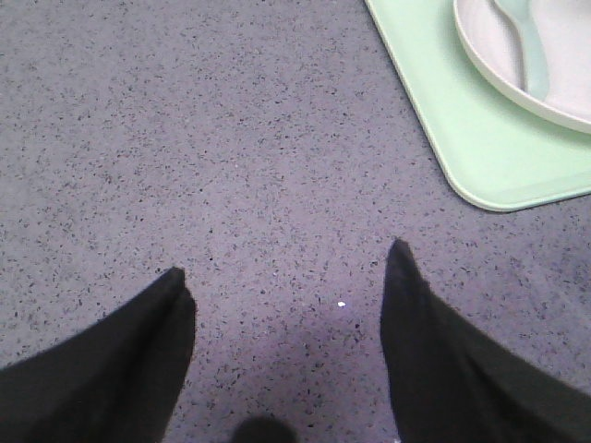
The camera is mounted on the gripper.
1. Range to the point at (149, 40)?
Approximately 38.5 cm.
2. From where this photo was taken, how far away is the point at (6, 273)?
It's about 28.6 cm away.
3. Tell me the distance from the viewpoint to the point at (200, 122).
Approximately 34.2 cm.
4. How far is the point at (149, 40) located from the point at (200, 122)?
Roughly 10.2 cm in a straight line.
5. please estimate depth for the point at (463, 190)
It's 29.9 cm away.
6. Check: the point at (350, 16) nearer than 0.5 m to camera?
Yes.
